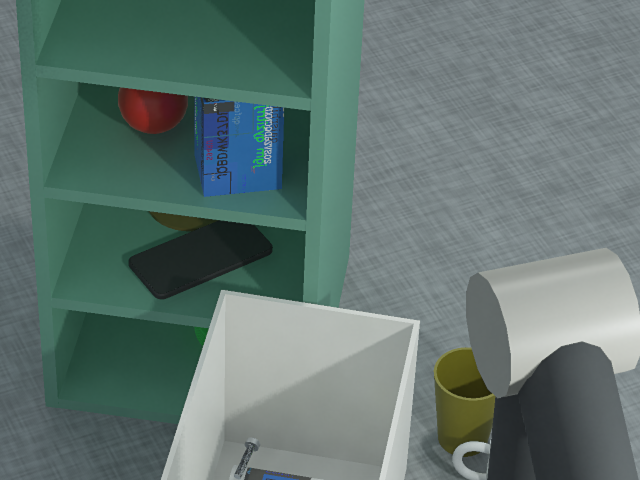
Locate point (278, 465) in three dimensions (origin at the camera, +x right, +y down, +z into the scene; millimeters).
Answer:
(-44, 236, 2321)

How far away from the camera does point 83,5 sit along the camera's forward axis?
6.971 feet

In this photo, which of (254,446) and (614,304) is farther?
(254,446)

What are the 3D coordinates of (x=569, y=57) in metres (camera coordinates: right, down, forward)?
(0.321, -0.235, 2.851)

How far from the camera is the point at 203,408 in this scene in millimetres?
2168

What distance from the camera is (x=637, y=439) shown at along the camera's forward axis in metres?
2.370

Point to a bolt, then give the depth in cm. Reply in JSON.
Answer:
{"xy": [246, 457], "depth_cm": 225.7}

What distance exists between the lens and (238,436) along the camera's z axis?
91.94 inches

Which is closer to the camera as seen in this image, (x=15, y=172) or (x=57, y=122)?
(x=57, y=122)

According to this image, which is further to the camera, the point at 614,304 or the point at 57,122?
the point at 57,122

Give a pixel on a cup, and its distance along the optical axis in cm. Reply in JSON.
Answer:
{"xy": [461, 401], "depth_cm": 227.1}

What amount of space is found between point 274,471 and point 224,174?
35.5 cm

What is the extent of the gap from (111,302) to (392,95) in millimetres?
653

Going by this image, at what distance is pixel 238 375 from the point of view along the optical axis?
7.454ft

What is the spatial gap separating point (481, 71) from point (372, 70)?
0.139 metres

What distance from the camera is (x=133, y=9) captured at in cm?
212.3

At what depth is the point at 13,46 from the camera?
9.279 ft

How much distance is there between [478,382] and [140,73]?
1.765ft

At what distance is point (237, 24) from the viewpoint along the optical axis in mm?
2111
